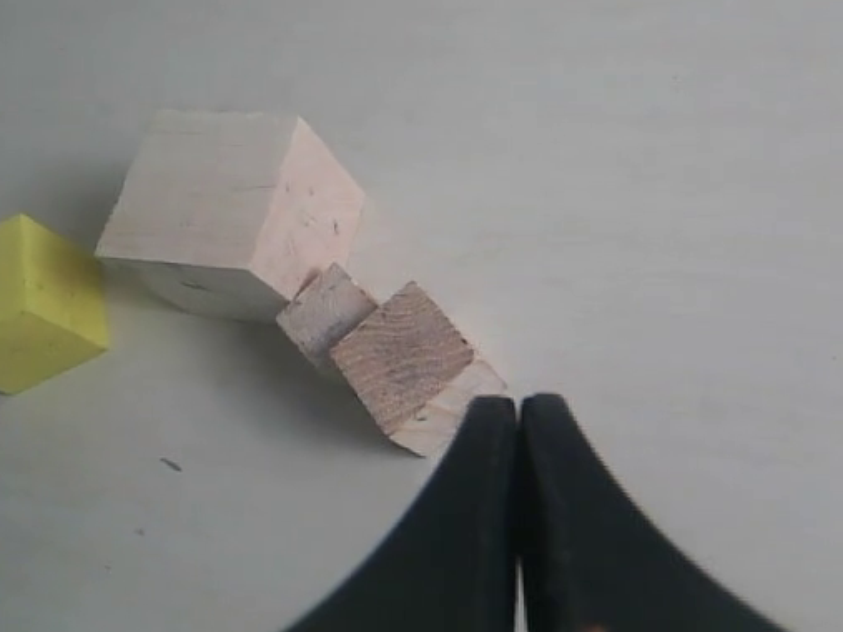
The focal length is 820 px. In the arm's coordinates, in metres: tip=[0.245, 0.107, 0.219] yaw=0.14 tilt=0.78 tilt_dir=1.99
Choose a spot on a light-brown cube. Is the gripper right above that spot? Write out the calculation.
Light-brown cube: at (403, 355)
Going straight down, the gripper lands at: (654, 530)
Gap right in the image ≈ -0.097 m
Gap up in the image ≈ 0.066 m
Image right, in the arm's axes = (cos(yaw), sin(yaw)) = (cos(0.14), sin(0.14)) = (0.990, 0.140)
Image up, in the arm's axes = (-sin(yaw), cos(yaw)) = (-0.140, 0.990)
Move = gap right × image right + gap up × image up = -0.097 × (0.990, 0.140) + 0.066 × (-0.140, 0.990) = (-0.105, 0.052) m
Target = tip + move = (0.245, 0.107) + (-0.105, 0.052) = (0.140, 0.159) m
Distance to move = √((-0.105)² + 0.052²) = 0.117 m
Lined up (within 0.02 m)? 0.117 ≥ 0.02, so no
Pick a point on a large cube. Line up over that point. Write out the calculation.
Large cube: at (230, 212)
Going straight down, the gripper lands at: (654, 530)
Gap right in the image ≈ -0.172 m
Gap up in the image ≈ 0.128 m
Image right, in the arm's axes = (cos(yaw), sin(yaw)) = (cos(0.14), sin(0.14)) = (0.990, 0.140)
Image up, in the arm's axes = (-sin(yaw), cos(yaw)) = (-0.140, 0.990)
Move = gap right × image right + gap up × image up = -0.172 × (0.990, 0.140) + 0.128 × (-0.140, 0.990) = (-0.188, 0.103) m
Target = tip + move = (0.245, 0.107) + (-0.188, 0.103) = (0.057, 0.210) m
Distance to move = √((-0.188)² + 0.103²) = 0.214 m
Lined up to begin with (within 0.02 m)? 0.214 ≥ 0.02, so no
